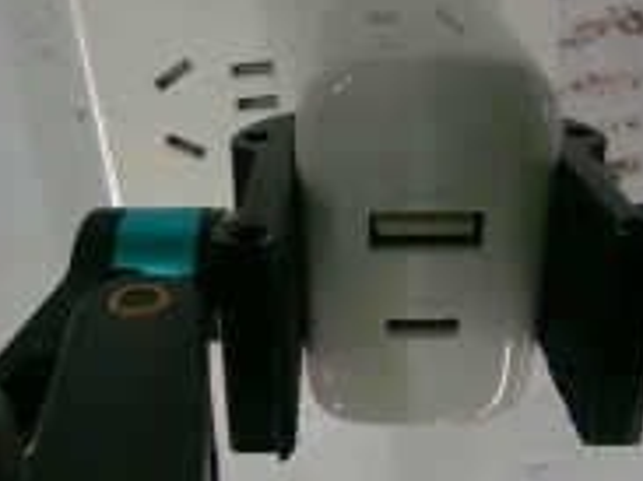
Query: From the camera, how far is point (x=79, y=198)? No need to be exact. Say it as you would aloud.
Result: one hundred seventy-seven millimetres
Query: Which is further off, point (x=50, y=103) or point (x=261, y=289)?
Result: point (x=50, y=103)
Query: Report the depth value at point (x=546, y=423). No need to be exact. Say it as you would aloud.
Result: two hundred six millimetres
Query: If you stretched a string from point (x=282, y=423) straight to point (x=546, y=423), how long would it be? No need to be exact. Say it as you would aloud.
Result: one hundred thirty-five millimetres
